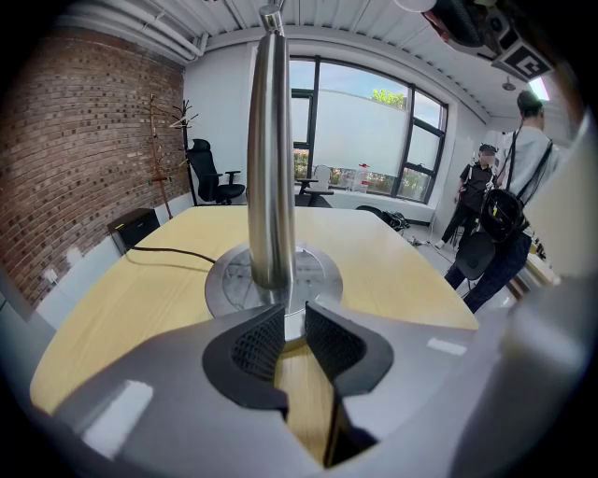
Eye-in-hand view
**does the surface at (341, 263) exceed 100 mm in distance from the camera
(Y/N)**
Y

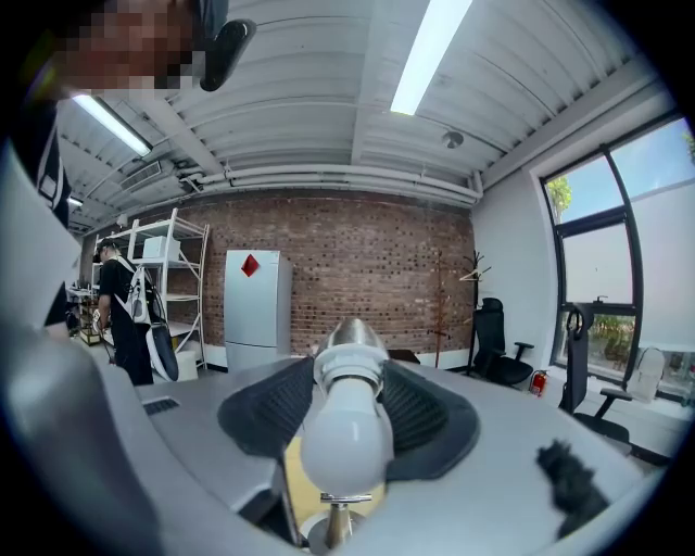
**does the surface at (234, 203) exceed 1000 mm in distance from the camera
(Y/N)**
Y

